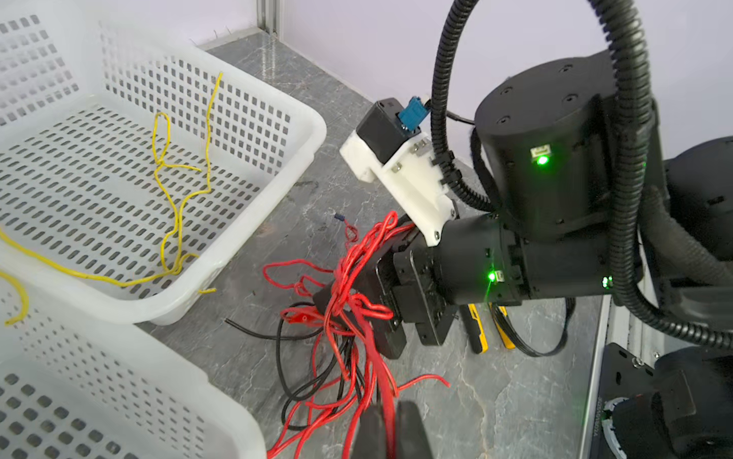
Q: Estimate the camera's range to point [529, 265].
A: 7.3 inches
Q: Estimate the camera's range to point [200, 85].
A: 15.8 inches
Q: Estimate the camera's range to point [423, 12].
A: 20.8 inches
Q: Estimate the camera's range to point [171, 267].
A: 13.6 inches
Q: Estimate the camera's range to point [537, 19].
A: 17.9 inches
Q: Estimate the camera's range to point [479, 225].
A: 7.9 inches
